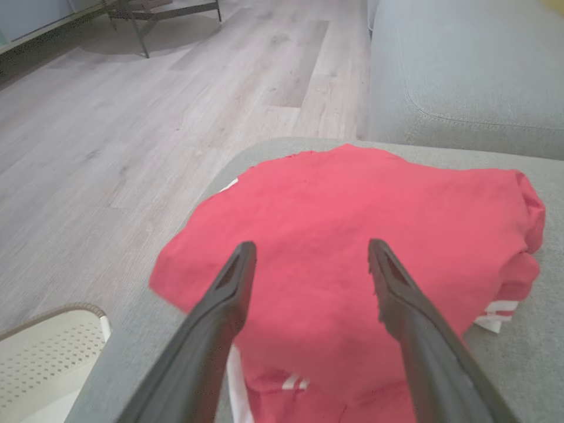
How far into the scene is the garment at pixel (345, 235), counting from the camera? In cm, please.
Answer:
about 14.9 cm
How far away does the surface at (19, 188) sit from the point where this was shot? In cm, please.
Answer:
about 95.4 cm
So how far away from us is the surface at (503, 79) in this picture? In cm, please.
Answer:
about 46.2 cm
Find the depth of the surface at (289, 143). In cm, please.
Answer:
about 37.0 cm
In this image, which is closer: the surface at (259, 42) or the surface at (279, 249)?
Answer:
the surface at (279, 249)
